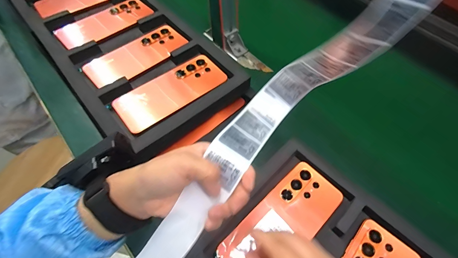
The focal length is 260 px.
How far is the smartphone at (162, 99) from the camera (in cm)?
41.5
